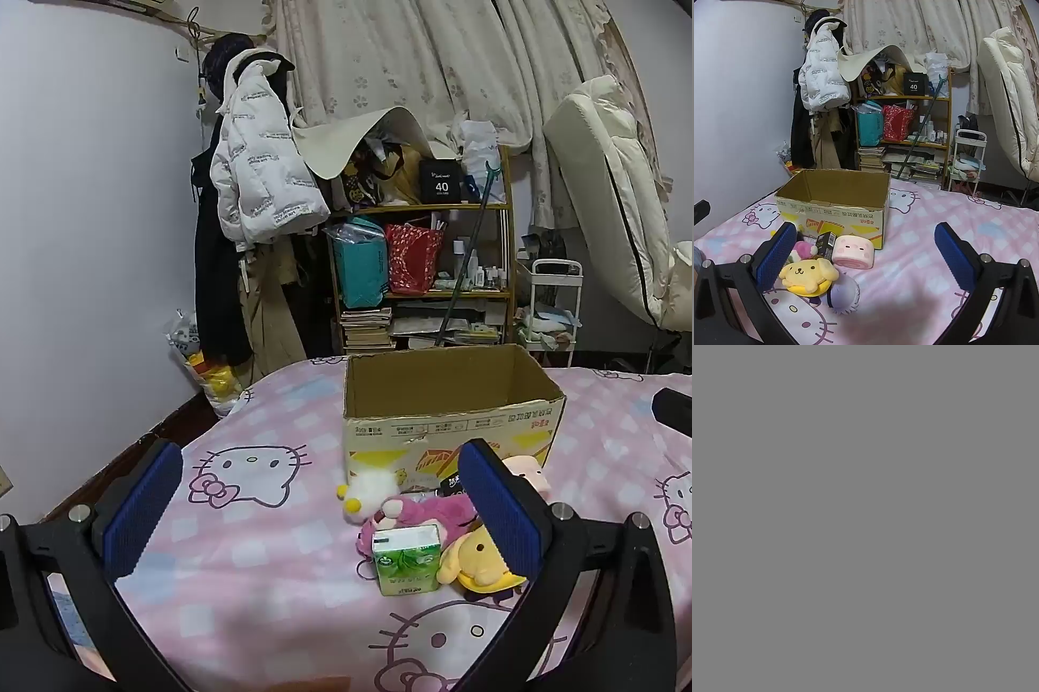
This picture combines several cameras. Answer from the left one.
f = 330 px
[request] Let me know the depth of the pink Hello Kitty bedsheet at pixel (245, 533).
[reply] 30.4 centimetres
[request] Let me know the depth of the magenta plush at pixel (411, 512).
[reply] 27.0 centimetres
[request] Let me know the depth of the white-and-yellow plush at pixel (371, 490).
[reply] 30.3 centimetres
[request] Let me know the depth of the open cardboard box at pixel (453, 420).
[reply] 30.0 centimetres
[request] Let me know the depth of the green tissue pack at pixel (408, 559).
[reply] 21.4 centimetres
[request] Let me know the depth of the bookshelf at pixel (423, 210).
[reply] 108.6 centimetres
